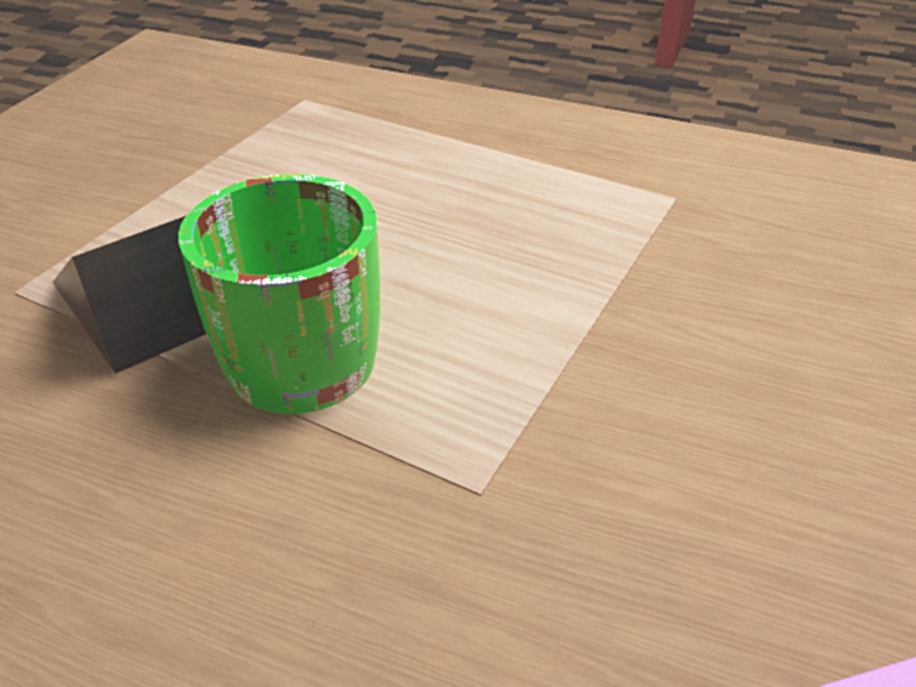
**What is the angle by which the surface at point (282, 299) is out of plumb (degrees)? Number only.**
0

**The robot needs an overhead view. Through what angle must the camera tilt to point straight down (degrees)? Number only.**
48

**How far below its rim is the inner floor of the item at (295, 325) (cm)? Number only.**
6.4

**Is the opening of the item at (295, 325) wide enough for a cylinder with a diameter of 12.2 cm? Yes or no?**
no

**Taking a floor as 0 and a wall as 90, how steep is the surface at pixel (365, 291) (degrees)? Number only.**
89

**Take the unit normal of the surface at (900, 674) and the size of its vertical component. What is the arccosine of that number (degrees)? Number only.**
0

